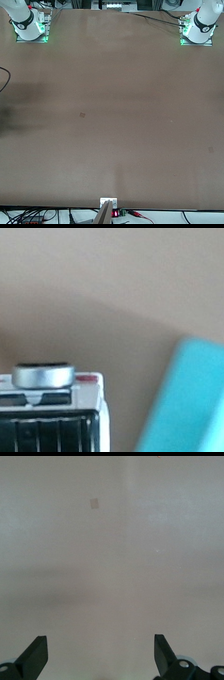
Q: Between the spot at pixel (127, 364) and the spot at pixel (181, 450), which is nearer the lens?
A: The spot at pixel (181, 450)
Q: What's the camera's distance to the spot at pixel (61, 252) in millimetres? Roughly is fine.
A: 309 millimetres
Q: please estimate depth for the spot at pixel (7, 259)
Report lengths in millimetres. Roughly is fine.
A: 300 millimetres
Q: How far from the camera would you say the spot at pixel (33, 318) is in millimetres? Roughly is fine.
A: 313 millimetres
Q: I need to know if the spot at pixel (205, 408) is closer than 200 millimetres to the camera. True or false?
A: False
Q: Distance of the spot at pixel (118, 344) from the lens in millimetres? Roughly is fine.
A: 334 millimetres
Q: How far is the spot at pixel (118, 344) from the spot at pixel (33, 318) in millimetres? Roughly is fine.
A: 71 millimetres
